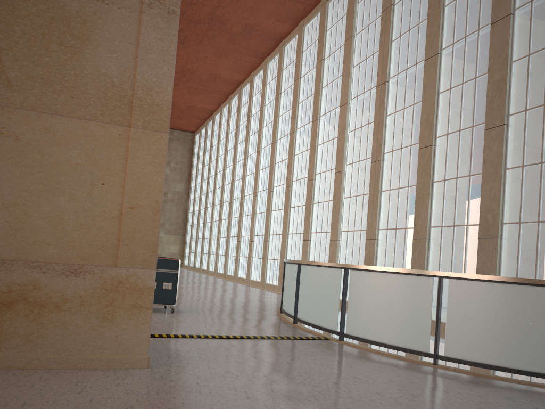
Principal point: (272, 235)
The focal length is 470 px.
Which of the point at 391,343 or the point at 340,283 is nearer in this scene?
the point at 391,343

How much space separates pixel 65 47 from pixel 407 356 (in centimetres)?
1547

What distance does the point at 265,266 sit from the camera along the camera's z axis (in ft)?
108

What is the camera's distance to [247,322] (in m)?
12.6

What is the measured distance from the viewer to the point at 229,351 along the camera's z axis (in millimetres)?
8612

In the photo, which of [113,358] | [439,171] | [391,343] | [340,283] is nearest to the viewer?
[113,358]

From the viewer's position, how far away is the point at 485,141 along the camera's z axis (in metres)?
15.2

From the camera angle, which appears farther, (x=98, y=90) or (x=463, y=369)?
(x=463, y=369)

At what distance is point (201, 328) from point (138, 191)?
490cm

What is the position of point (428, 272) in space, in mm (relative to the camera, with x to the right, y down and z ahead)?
(2992, 708, 9021)

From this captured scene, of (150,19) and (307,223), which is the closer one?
(150,19)

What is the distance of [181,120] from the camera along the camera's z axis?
2213 inches

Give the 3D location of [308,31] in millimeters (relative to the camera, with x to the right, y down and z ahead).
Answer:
(2273, -12917, 29804)

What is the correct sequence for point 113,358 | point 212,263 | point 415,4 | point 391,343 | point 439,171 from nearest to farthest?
point 113,358
point 391,343
point 439,171
point 415,4
point 212,263

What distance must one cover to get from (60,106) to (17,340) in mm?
3278

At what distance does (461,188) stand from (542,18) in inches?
215

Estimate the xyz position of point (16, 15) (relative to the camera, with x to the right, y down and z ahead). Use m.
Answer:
(-3.50, -3.01, 6.45)

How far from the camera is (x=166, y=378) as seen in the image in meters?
6.46

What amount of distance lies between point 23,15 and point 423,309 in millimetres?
8175

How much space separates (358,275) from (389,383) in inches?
138

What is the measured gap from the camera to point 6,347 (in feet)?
20.7

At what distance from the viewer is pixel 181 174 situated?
61.2 metres

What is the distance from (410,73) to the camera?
1946cm
